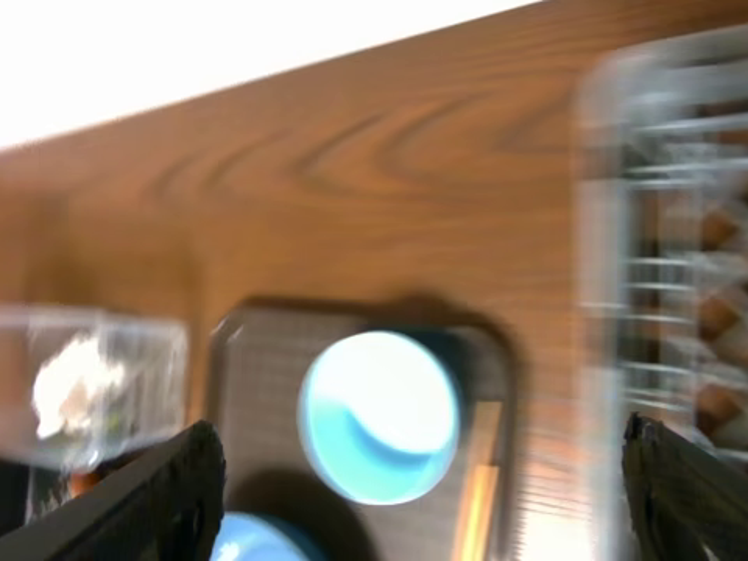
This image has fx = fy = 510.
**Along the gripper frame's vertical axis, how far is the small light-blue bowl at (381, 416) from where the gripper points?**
Down: 7.9 in

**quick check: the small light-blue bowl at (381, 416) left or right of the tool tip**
Left

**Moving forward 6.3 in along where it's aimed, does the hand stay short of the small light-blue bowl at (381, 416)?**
Yes

